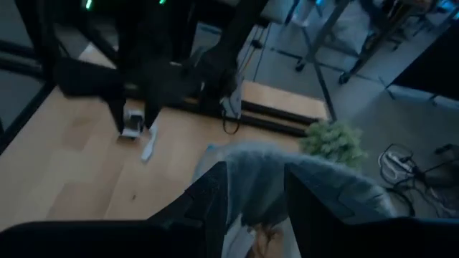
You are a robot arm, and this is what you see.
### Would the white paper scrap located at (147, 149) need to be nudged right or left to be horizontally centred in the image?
right

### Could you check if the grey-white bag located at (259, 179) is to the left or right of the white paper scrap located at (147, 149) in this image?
right

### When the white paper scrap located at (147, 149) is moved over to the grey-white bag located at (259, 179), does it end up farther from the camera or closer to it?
closer

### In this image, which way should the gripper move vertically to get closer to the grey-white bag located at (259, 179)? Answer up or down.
down

